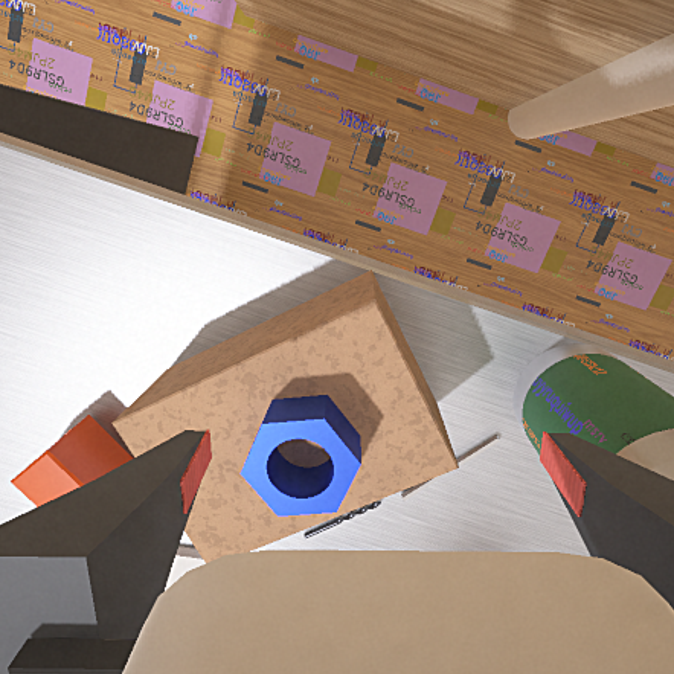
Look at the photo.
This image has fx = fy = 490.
Which object lies further away from the lens, pixel 375,115 or pixel 351,439?
=> Pixel 375,115, it's more distant.
Pixel 464,252: how much farther than pixel 526,406? Round it.
=> Something like 0.87 m.
Next: pixel 369,128 or the nut located at 293,479, which is closer to the camera?
=> The nut located at 293,479 is the nearer one.
In the actual world, the box located at 293,365 is how far from the nut located at 293,479? Round it.
=> 0.05 m or so.
Camera-to-box located at 293,365 range? Round it.
=> Approximately 0.19 m.
